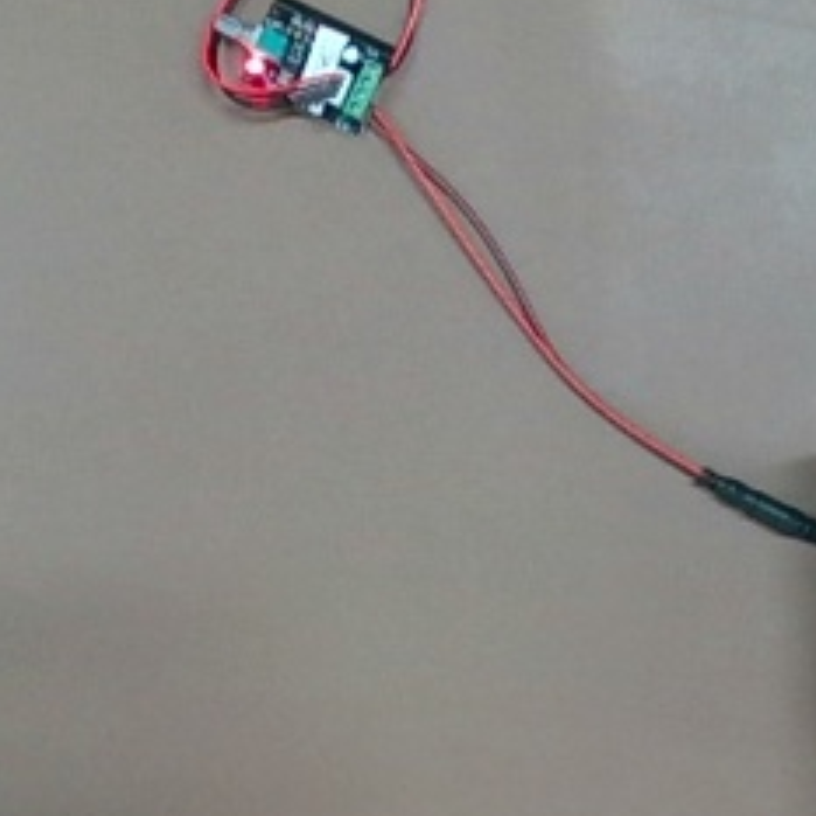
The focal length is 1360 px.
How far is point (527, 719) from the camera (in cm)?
56.2
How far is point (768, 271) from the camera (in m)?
0.525
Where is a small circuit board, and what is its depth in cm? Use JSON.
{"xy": [302, 43], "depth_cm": 50.3}
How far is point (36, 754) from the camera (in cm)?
56.9
